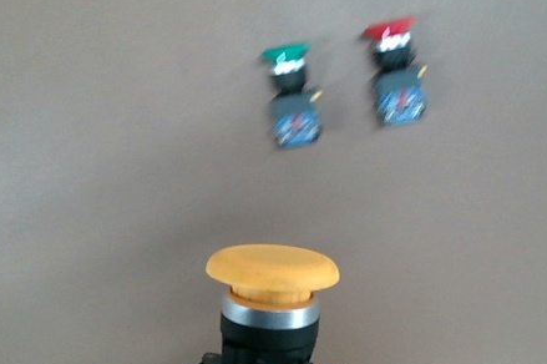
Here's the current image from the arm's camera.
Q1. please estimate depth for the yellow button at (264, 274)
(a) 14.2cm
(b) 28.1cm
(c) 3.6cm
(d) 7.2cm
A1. (a)

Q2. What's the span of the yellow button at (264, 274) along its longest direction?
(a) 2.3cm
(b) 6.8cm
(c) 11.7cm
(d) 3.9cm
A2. (d)

